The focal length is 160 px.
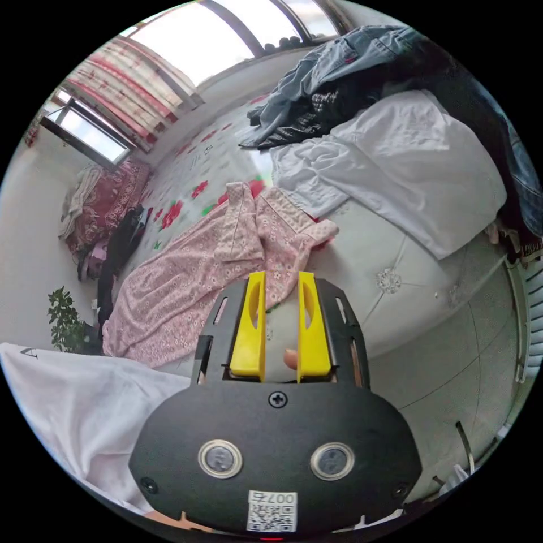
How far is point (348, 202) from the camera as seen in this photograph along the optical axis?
0.875ft

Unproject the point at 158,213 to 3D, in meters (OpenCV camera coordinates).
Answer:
(-0.615, -0.343, 0.716)

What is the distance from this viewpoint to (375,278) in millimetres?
210

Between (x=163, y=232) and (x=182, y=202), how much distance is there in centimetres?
15.5

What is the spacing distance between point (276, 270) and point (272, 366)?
16.2cm

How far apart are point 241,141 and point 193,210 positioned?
0.421 metres

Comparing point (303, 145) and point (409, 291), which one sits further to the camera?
point (303, 145)

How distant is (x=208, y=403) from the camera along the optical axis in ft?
0.139

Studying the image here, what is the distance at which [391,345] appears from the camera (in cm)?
17.2

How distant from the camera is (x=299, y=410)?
1.61 inches

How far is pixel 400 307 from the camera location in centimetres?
18.1

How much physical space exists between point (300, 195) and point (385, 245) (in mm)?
198

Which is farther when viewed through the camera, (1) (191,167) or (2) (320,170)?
(1) (191,167)

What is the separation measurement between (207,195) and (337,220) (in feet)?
1.511

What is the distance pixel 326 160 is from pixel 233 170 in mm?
358

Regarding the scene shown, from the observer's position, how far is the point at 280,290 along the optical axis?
267 mm

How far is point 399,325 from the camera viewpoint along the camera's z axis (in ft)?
0.575

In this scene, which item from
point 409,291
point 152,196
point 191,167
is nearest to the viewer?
point 409,291

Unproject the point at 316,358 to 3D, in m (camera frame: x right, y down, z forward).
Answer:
(0.020, 0.036, 0.063)

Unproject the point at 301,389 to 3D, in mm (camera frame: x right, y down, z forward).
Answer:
(11, 40, 47)

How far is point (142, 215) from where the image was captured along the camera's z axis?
73.8 cm

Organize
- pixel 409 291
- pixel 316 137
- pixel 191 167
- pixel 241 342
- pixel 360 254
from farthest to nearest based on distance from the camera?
pixel 191 167 > pixel 316 137 > pixel 360 254 > pixel 409 291 > pixel 241 342
